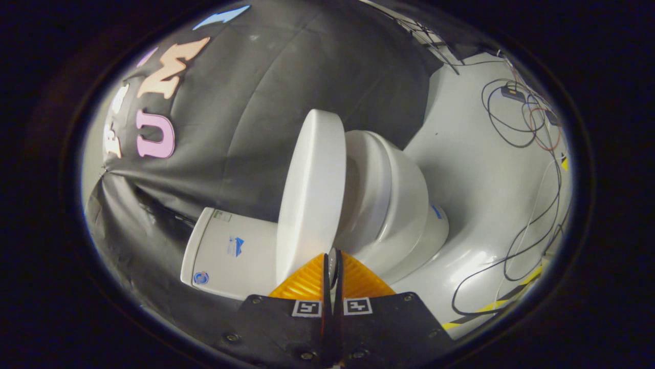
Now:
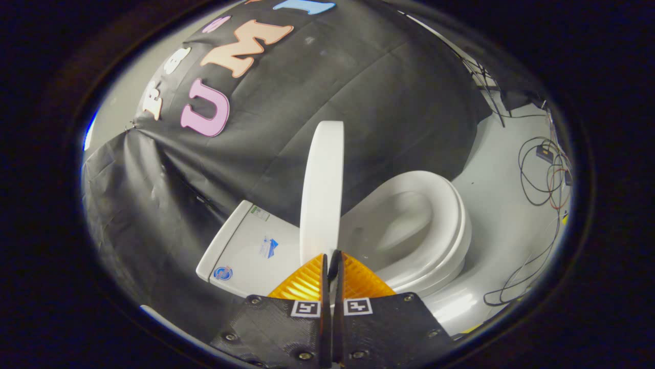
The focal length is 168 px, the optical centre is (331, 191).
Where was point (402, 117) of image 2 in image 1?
[333, 84]
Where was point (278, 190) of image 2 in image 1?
[241, 188]
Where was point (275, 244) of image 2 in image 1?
[241, 241]
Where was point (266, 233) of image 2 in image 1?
[230, 233]
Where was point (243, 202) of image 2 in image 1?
[205, 209]
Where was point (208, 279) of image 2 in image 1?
[191, 285]
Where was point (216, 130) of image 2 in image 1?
[169, 150]
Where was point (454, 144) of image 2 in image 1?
[403, 100]
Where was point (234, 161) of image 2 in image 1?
[194, 173]
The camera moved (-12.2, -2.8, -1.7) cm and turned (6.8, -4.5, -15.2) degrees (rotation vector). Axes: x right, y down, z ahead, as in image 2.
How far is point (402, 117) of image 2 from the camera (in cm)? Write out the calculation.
Same point in image 1: (333, 84)
Lens distortion: too large to triangulate
Depth ≈ 55.0 cm
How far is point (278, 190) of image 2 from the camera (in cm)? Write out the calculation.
Same point in image 1: (241, 188)
Lens distortion: too large to triangulate
Depth ≈ 81.5 cm
